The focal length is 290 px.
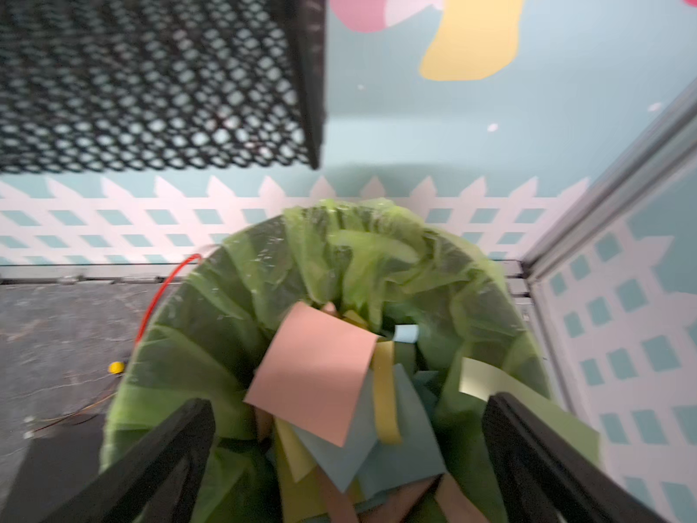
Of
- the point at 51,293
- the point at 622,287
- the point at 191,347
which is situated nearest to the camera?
the point at 191,347

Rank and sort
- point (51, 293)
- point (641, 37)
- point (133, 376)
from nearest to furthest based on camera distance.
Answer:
point (133, 376)
point (641, 37)
point (51, 293)

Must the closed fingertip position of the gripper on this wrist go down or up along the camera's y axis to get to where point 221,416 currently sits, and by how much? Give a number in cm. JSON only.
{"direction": "down", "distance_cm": 4.3}

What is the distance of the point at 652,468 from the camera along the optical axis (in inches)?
12.54

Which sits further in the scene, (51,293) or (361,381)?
(51,293)

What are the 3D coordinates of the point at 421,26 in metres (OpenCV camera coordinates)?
(0.052, -0.155, 0.203)

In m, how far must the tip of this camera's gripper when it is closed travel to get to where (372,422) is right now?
0.154

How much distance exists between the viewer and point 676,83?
24.1cm

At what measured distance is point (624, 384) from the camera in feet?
1.137

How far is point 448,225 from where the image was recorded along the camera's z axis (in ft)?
1.311

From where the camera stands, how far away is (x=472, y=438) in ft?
0.611

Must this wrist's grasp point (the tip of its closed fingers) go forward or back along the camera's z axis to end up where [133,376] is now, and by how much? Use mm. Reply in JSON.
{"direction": "forward", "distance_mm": 39}

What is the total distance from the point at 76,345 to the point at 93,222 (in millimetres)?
153

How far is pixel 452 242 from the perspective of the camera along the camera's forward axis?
0.169 meters

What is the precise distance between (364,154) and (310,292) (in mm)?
151

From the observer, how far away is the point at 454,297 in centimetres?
17.5

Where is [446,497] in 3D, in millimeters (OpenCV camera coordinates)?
(65, 145, 197)

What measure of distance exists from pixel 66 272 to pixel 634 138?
2.444 feet

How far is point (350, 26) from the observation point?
204mm

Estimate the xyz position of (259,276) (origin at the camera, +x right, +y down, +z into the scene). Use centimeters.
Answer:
(-5.8, 0.9, 19.2)

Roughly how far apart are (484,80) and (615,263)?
0.277 metres

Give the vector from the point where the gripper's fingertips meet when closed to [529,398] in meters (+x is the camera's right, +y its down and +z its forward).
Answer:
(0.085, 0.012, 0.043)

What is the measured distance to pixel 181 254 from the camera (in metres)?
0.450

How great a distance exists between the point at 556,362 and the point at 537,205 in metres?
0.226

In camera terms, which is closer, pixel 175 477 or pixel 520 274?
pixel 175 477

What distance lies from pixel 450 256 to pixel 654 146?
10.83 inches

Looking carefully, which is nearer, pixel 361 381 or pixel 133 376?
pixel 133 376
